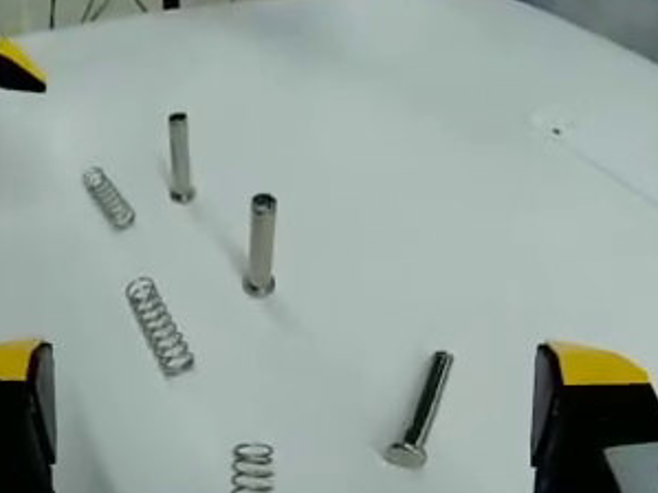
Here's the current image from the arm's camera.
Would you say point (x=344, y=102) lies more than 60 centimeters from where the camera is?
No
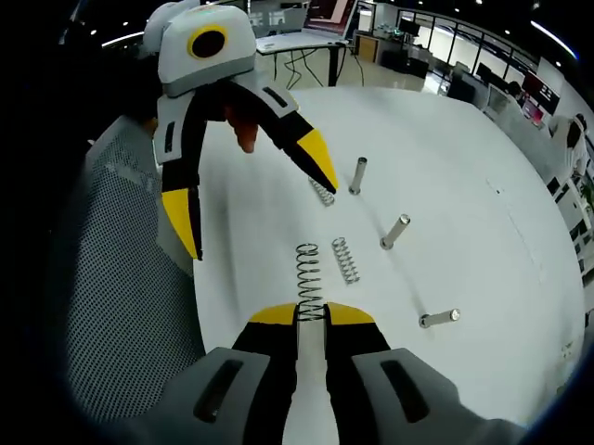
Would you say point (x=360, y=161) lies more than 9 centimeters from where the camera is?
Yes
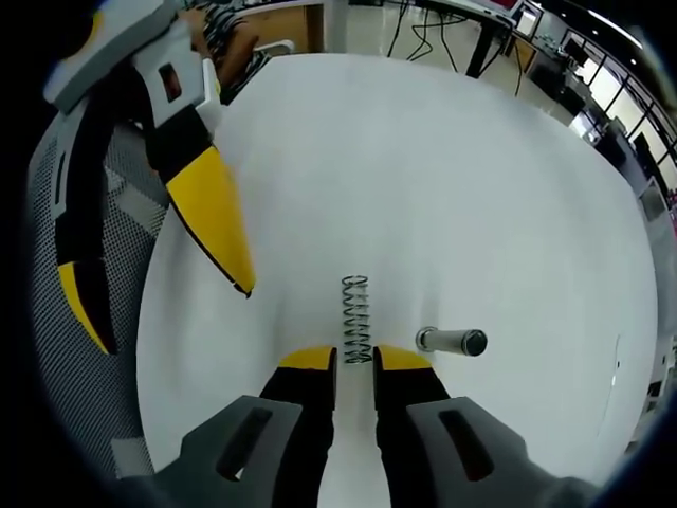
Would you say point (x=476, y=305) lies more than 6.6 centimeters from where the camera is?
Yes
